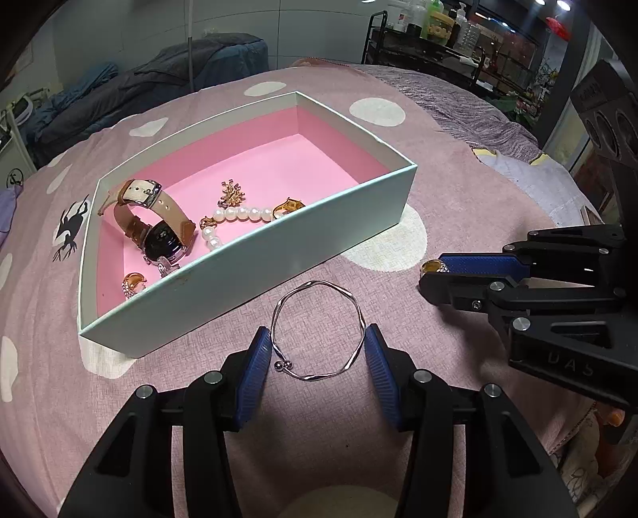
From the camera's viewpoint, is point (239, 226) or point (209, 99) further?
point (209, 99)

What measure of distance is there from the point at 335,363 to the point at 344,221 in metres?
0.073

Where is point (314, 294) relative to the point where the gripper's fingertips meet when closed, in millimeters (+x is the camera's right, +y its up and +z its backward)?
(-2, 20, -6)

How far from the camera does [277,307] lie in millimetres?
132

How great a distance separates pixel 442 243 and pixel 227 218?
0.152 metres

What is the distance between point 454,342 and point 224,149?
0.236 m

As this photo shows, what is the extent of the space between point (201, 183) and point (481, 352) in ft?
0.802

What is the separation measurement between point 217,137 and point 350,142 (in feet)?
0.386

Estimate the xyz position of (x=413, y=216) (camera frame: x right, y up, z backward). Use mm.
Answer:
(68, 38, -166)

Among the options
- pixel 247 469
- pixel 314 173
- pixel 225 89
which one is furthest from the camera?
pixel 225 89

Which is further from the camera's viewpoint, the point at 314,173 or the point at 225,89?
the point at 225,89

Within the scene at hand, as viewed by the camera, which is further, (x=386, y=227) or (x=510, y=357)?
(x=386, y=227)

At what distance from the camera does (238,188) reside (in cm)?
17.3

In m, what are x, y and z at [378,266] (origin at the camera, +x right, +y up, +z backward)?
(0.036, 0.001, -0.144)

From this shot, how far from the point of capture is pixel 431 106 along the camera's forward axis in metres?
0.279

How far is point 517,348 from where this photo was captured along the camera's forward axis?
61 millimetres

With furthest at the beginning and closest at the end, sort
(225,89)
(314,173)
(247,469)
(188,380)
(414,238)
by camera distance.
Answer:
(225,89), (314,173), (414,238), (188,380), (247,469)

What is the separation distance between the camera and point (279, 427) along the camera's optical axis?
99 millimetres

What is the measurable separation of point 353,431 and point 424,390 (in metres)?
0.051

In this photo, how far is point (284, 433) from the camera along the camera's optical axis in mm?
97

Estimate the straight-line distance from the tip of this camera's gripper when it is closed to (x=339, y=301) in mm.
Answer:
20

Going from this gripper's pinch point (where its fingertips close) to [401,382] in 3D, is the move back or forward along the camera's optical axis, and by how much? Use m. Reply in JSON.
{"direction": "back", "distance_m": 0.054}

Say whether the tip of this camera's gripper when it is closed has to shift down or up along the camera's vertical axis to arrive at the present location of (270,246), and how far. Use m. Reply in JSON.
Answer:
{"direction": "up", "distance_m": 0.045}

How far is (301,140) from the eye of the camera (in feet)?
0.707

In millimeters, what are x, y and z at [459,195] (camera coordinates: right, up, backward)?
(121, 63, -178)

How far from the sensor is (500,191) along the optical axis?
18.0cm

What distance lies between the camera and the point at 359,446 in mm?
93
